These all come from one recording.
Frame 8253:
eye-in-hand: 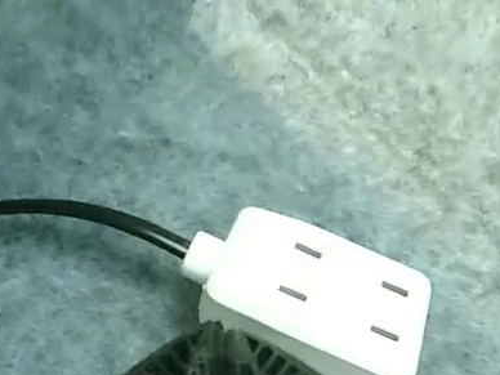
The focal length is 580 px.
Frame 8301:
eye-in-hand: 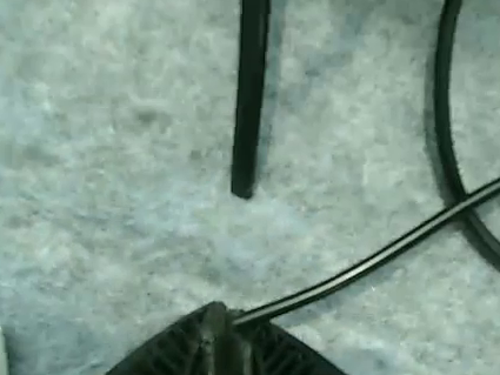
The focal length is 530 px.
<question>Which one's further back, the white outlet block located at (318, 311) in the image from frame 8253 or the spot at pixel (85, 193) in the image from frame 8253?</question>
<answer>the spot at pixel (85, 193) in the image from frame 8253</answer>
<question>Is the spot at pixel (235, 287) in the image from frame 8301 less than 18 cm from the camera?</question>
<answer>yes</answer>
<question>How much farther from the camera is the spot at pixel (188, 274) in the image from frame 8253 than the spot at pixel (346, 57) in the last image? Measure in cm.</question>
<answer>2.2 cm</answer>
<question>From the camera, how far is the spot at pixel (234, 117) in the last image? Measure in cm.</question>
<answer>11.7 cm</answer>
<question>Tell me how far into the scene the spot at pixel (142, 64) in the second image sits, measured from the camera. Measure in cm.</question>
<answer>11.7 cm</answer>
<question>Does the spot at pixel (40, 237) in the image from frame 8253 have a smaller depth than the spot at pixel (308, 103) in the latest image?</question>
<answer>no</answer>
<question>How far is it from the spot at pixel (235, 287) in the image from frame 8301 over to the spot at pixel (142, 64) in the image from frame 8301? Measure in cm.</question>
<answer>5.3 cm</answer>
